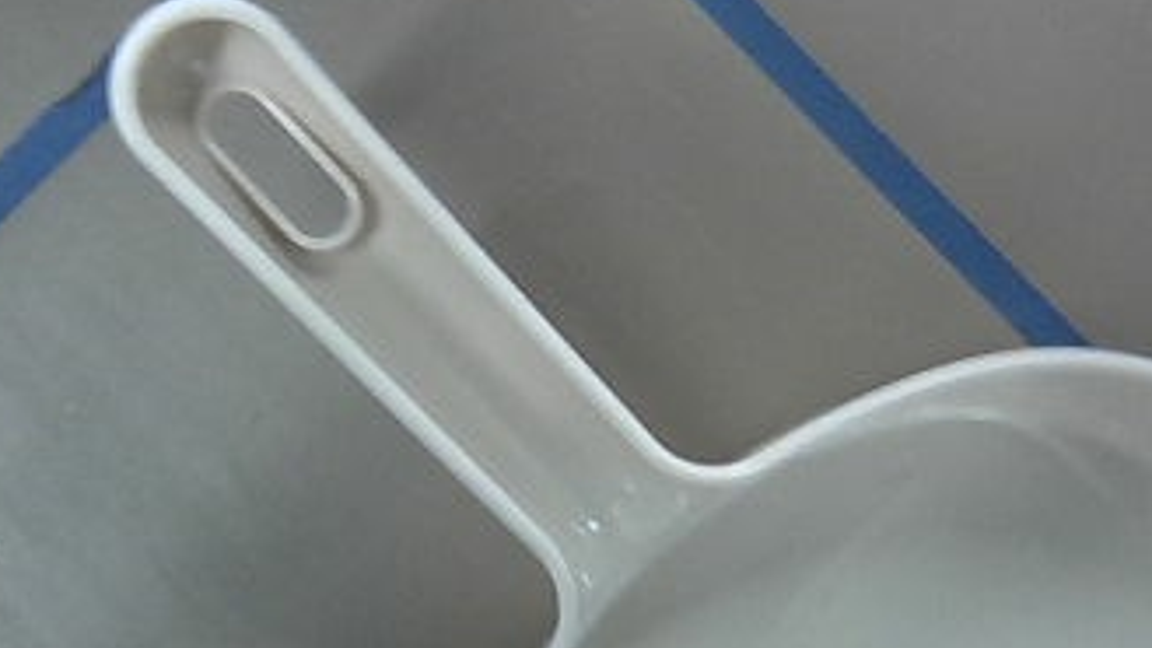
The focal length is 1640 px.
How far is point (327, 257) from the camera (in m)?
0.354
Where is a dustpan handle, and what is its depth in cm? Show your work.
Pixel: (222, 106)
Edges: (139, 21), (650, 540)
Apparent size = √((650 − 139)² + (540 − 21)²) = 728 px
Actual size ≈ 15.5 cm
Depth = focal length × actual size / apparent size = 1640 × 15.5 / 728 = 34.9 cm
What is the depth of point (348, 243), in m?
0.353
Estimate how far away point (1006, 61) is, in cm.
35.9
